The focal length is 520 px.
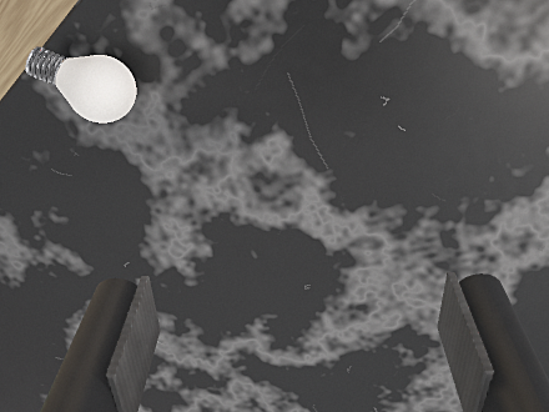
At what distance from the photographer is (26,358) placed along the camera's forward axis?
0.354 metres

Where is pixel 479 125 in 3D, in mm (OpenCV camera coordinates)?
(94, -37, 235)

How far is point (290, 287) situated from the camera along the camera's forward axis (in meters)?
0.296

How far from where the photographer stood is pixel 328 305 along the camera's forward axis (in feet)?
0.981

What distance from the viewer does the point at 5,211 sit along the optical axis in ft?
0.968

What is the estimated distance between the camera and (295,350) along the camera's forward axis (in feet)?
1.048

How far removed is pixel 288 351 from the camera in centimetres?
32.1

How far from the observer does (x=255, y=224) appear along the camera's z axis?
0.912ft

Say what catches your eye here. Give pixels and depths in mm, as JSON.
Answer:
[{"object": "bulb", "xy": [86, 83], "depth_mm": 220}]

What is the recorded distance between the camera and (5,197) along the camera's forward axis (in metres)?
0.290

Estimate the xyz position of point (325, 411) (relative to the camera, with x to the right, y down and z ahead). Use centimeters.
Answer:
(3.3, 13.2, 34.3)
